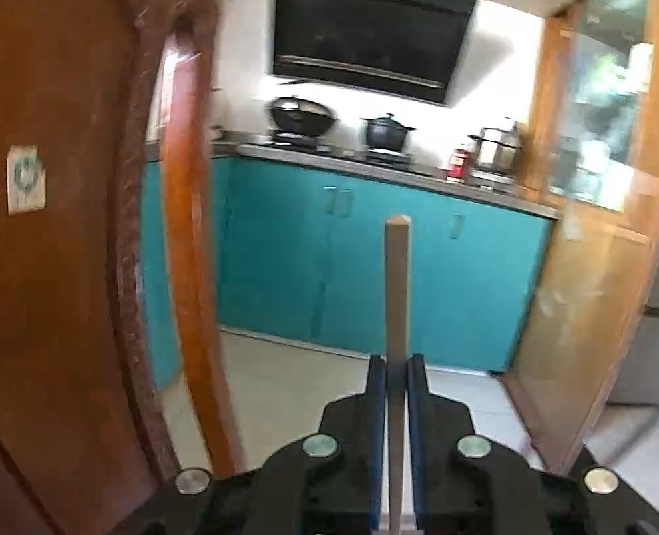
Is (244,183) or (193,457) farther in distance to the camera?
(244,183)

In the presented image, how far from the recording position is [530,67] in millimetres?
1780

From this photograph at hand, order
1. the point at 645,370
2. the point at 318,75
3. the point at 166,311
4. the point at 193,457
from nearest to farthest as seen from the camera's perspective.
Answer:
the point at 193,457
the point at 166,311
the point at 645,370
the point at 318,75

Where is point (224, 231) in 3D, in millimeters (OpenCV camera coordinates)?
(-425, -144, 1603)

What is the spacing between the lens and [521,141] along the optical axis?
1.830 meters

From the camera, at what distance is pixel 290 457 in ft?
0.259

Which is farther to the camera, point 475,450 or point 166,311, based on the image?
point 166,311

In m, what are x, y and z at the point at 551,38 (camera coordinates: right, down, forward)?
(1.096, -1.200, 1.638)

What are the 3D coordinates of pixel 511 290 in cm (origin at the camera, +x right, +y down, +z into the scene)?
(73.5, 9.5, 155.0)

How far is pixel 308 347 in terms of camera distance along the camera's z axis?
1720 mm

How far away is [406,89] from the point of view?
180.7 centimetres

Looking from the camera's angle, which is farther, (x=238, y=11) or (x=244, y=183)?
(x=238, y=11)

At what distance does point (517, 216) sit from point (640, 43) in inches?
32.70

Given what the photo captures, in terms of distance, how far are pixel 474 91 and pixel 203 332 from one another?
1980 mm

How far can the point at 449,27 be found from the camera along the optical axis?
150.9cm

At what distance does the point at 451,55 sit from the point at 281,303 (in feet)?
4.365

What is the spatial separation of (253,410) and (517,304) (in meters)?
1.114

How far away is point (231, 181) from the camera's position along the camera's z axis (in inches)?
61.06

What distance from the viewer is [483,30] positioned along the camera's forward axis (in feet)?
5.786

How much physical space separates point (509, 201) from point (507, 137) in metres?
0.454

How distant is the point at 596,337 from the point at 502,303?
55.2 cm

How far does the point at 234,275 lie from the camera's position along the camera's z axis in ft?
5.428

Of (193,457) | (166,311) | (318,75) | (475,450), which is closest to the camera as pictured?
(475,450)
